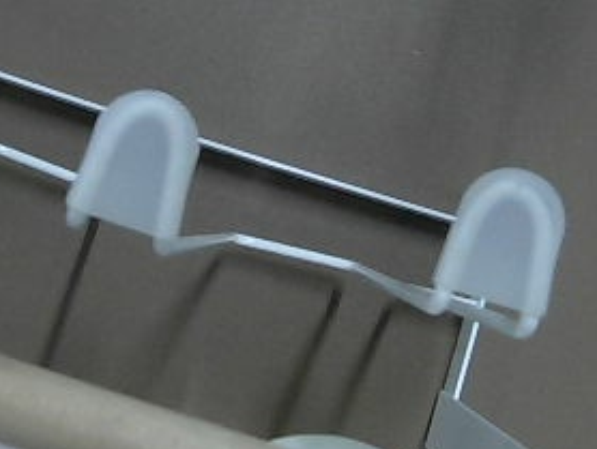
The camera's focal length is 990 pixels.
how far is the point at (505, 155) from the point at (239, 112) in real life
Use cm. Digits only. 9.2
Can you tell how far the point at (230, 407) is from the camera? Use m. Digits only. 0.334
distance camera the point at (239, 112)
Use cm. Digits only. 33.6
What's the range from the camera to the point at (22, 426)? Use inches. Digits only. 6.2
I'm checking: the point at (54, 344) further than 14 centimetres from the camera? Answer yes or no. Yes.
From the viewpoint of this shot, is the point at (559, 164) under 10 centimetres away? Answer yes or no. No.
